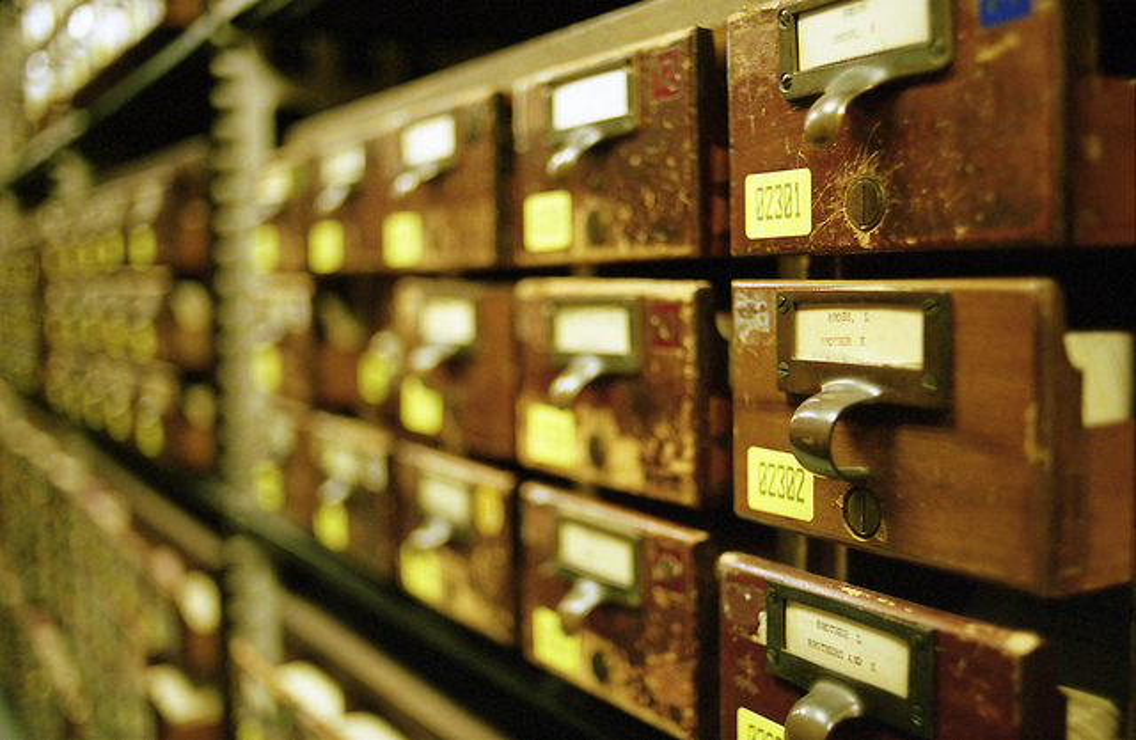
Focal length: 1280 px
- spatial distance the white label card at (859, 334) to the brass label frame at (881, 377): 24 millimeters
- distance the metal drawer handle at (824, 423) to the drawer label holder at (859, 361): 43 millimeters
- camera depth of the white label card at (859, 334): 546 millimeters
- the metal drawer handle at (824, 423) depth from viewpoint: 516 millimeters
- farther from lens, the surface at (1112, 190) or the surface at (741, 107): The surface at (741, 107)
